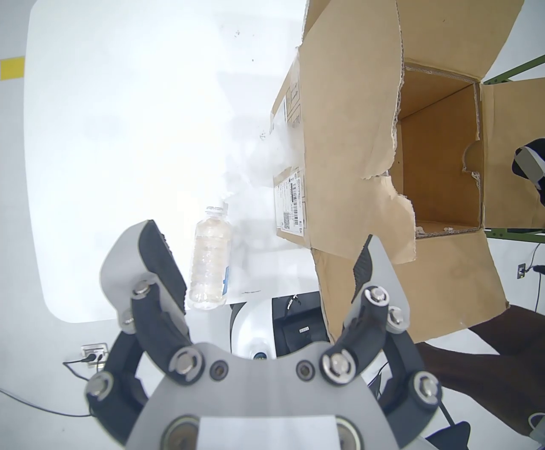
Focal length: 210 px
how far away is the bottle at <208, 260> from the camera in this shot
(in centimetres) Digits only. 33.0
How far apart are the bottle at <208, 260> and the surface at <429, 46> in real space, point to point in centimetres? Digits only. 42.1
Estimate how far from the lens the surface at <62, 316> is. (in centimetres) Digits only. 33.0
how far between the surface at <48, 138> and the surface at <104, 228>
(in centimetres) Digits only. 17.3
How far back from the lens is the surface at <337, 73> in centimetres? Digits only. 15.0
Need depth of the surface at <104, 228> from the camera. (in centimetres) Digits only. 33.8
